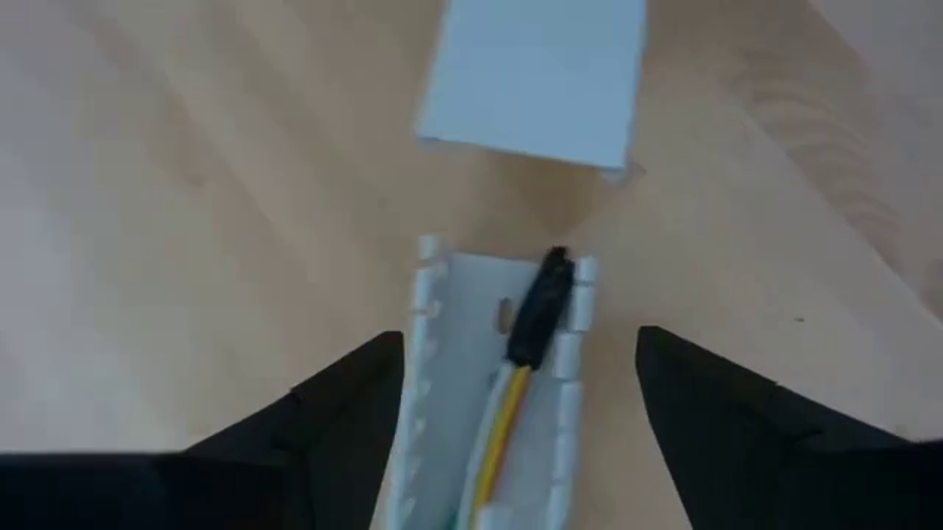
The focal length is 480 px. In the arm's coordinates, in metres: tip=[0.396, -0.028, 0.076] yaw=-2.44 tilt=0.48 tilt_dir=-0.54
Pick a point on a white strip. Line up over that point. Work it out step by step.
White strip: pixel (503, 382)
Where the gripper would land: (534, 341)
Offset right in the image ≈ -0.011 m
Offset up in the image ≈ -0.015 m
Image right, in the arm's axes = (cos(yaw), sin(yaw)) = (cos(-2.44), sin(-2.44)) = (-0.764, -0.645)
Image up, in the arm's axes = (-sin(yaw), cos(yaw)) = (0.645, -0.764)
Move = offset right × image right + offset up × image up = -0.011 × (-0.764, -0.645) + (-0.015) × (0.645, -0.764) = (-0.001, 0.019) m
New position = tip + move = (0.396, -0.028) + (-0.001, 0.019) = (0.395, -0.009) m
Distance to move = √((-0.001)² + 0.019²) = 0.019 m
Lined up already (within 0.02 m)? 0.019 < 0.02, so yes
